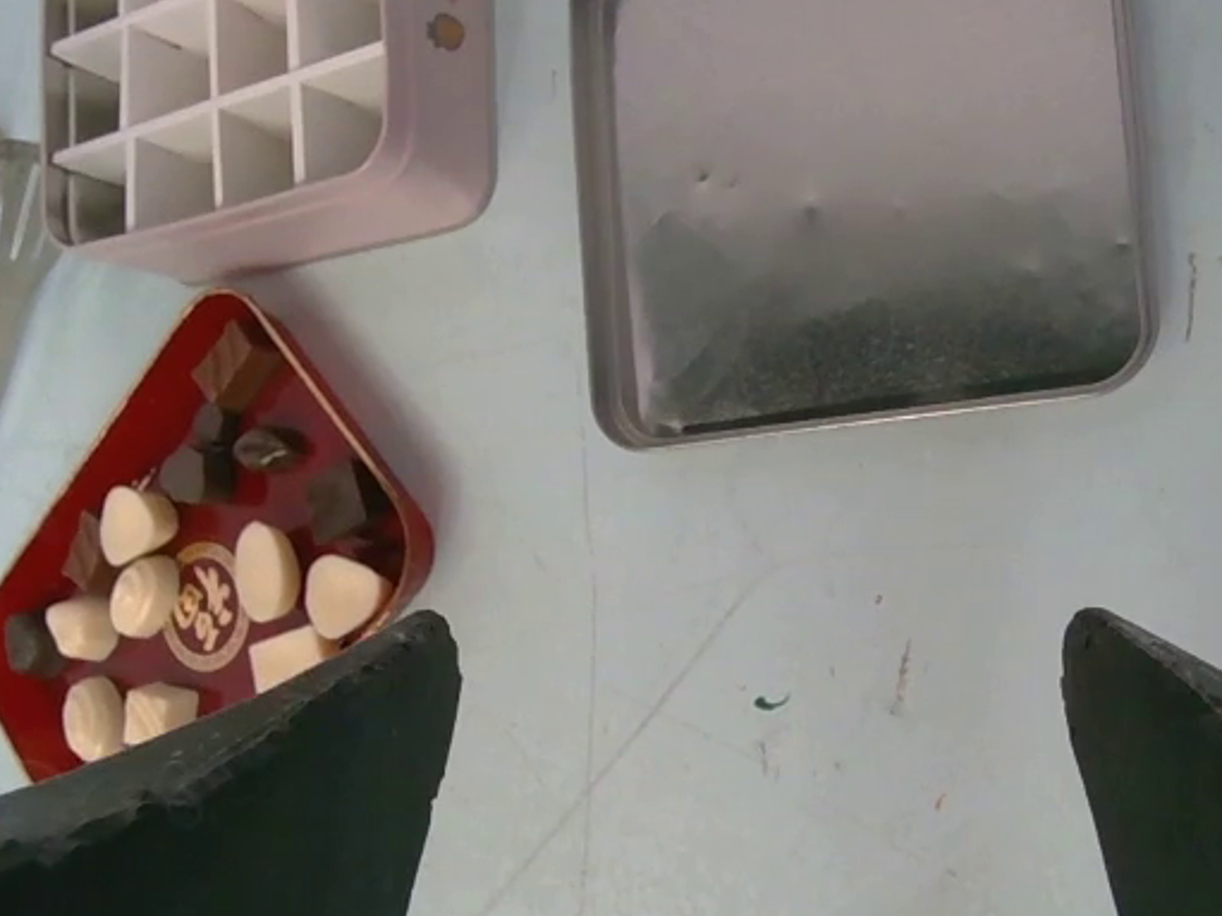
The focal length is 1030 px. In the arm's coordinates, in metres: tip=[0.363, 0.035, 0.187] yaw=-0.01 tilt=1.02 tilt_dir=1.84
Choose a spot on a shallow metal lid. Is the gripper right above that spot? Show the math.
Shallow metal lid: pixel (862, 173)
Going straight down, the gripper lands at: (1003, 605)
Offset right in the picture: about -0.041 m
Offset up in the picture: about 0.140 m
Picture right, in the arm's axes = (cos(yaw), sin(yaw)) = (cos(-0.01), sin(-0.01)) = (1.000, -0.010)
Picture up, in the arm's axes = (-sin(yaw), cos(yaw)) = (0.010, 1.000)
Move = offset right * picture right + offset up * picture up = -0.041 * (1.000, -0.010) + 0.140 * (0.010, 1.000) = (-0.040, 0.140) m
New position = tip + move = (0.363, 0.035) + (-0.040, 0.140) = (0.323, 0.175) m
Distance to move = sqrt((-0.040)^2 + 0.140^2) = 0.146 m
Lined up (within 0.02 m)? 0.146 >= 0.02, so no
